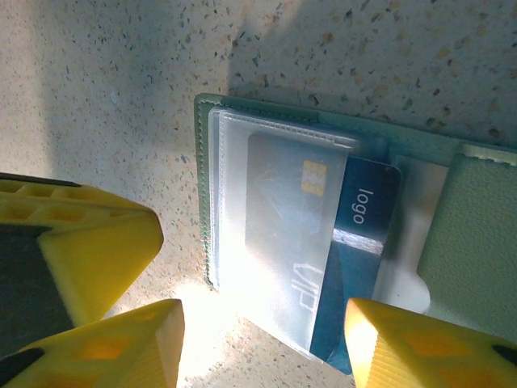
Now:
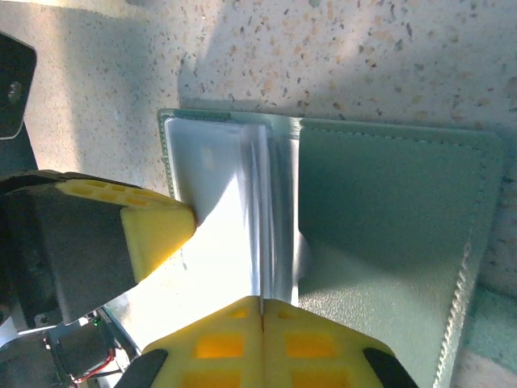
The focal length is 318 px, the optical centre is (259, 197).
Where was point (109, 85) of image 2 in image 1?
[107, 59]
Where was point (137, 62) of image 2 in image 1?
[157, 36]
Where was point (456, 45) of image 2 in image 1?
out of view
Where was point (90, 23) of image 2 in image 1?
out of view
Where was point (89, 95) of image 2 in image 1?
[72, 68]
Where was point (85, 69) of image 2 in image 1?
[68, 33]
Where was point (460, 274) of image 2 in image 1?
out of view
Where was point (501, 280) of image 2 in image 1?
out of view
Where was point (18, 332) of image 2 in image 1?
out of view
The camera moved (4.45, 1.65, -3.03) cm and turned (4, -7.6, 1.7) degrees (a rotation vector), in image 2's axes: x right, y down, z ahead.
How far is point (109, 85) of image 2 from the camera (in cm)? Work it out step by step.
In image 1: (107, 59)
Lens distortion: small
With the camera's turn undone = (107, 59) rotated by (-4, 7.6, -1.7) degrees = (156, 95)
Shift in x = 156 - 109 = 47 px
Pixels from centre = 156 - 259 = -103 px
Depth = (focal length × move right - pixels from centre × move ahead) / shift = (318 × 4.45 - (-103) × (-3.03)) / 47 = (1415.1 - 312.09) / 47 = 1103.01 / 47 = 23.5 cm
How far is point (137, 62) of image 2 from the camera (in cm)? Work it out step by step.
In image 1: (157, 36)
Lens distortion: small
With the camera's turn undone = (157, 36) rotated by (-4, 7.6, -1.7) degrees = (200, 70)
Shift in x = 200 - 137 = 63 px
Pixels from centre = 200 - 259 = -59 px
Depth = (focal length × move right - pixels from centre × move ahead) / shift = (318 × 4.45 - (-59) × (-3.03)) / 63 = (1415.1 - 178.77) / 63 = 1236.33 / 63 = 19.6 cm
